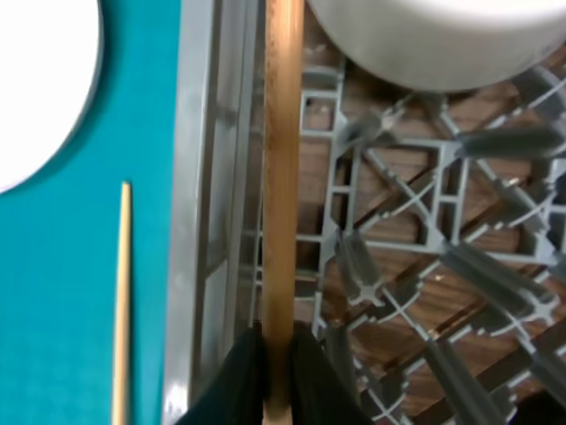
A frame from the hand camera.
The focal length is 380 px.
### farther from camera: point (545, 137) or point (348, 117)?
Point (348, 117).

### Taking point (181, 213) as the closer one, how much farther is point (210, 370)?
Point (210, 370) is farther by 23 millimetres.

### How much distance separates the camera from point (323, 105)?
Roughly 191 millimetres from the viewpoint.

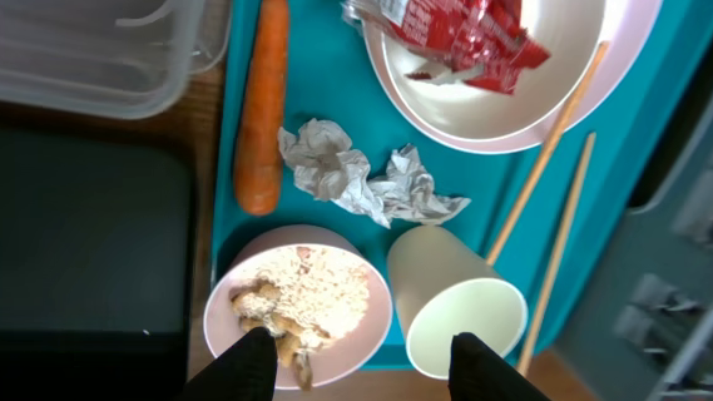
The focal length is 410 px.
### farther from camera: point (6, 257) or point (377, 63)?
Point (6, 257).

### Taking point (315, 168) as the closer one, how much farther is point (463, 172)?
Point (463, 172) is farther by 76 millimetres.

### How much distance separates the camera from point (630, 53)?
Roughly 255 millimetres from the viewpoint.

